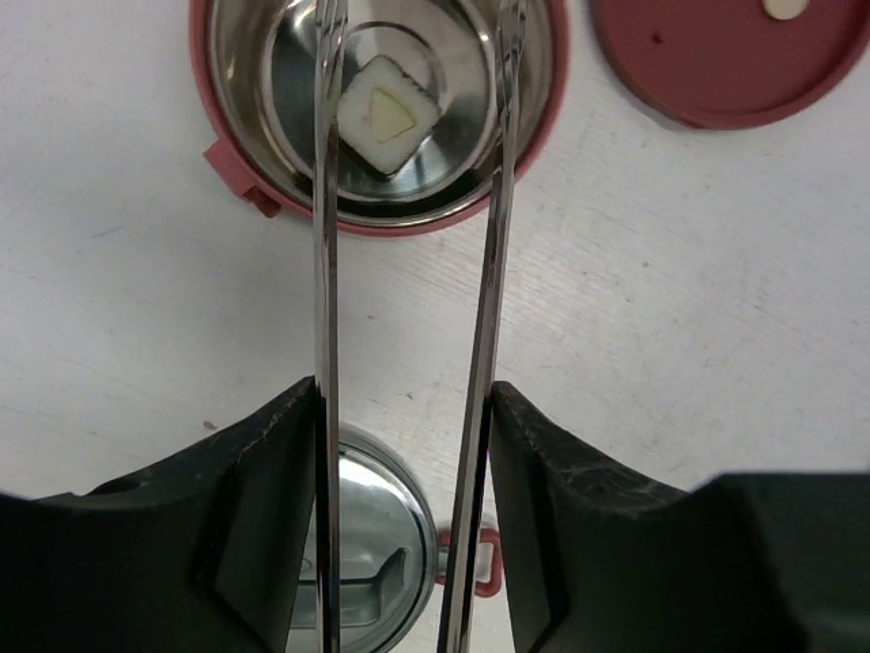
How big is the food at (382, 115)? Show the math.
True size ≈ 4.0 cm
Edge pixels: (350, 84), (417, 148)
Apparent size = √((417 - 350)² + (148 - 84)²) = 93 px
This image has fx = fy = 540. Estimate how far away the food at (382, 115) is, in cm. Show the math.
Depth = focal length × true size / apparent size = 540 × 4.0 / 93 = 23.2 cm
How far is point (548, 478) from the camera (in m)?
0.08
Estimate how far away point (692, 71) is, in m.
0.27
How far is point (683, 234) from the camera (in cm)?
29.0
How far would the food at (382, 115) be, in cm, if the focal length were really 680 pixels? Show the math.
Depth = focal length × true size / apparent size = 680 × 4.0 / 93 = 29.2 cm
